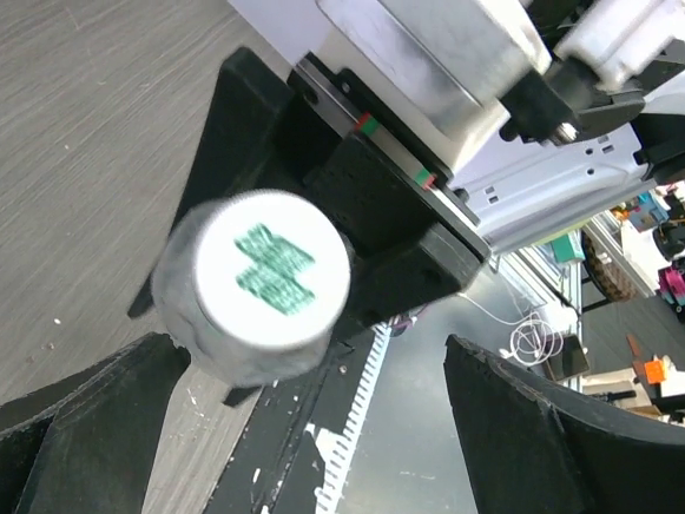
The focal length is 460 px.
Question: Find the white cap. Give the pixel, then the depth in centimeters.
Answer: (274, 269), 9 centimetres

